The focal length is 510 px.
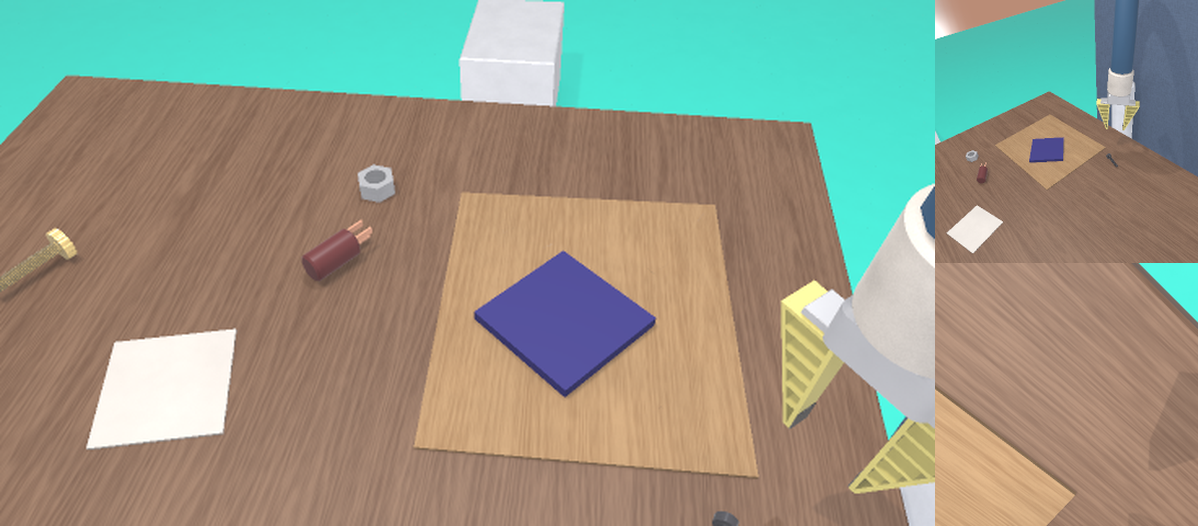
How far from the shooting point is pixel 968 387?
0.760 feet

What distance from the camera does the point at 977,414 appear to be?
0.23 meters

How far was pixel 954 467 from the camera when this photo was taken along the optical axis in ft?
0.80

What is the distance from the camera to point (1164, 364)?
0.21 m

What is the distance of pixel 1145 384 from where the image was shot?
0.22 m

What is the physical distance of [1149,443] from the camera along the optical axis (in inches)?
8.83

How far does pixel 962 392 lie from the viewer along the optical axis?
0.764 feet
